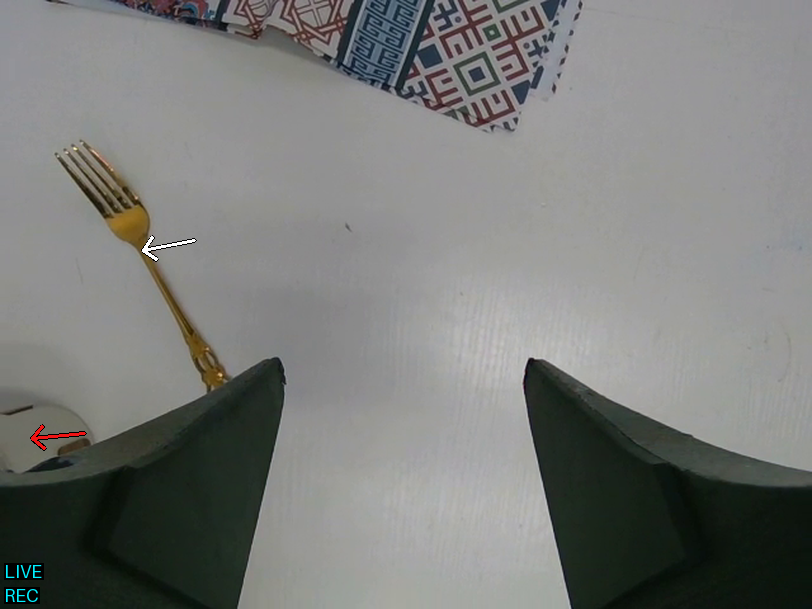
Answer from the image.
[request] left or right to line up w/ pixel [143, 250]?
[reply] Left.
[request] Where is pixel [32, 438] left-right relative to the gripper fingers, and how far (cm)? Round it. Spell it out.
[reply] Left twenty-two centimetres.
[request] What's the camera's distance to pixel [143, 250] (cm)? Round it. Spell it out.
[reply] Thirty-three centimetres.
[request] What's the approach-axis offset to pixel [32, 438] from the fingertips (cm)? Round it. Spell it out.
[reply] Five centimetres.
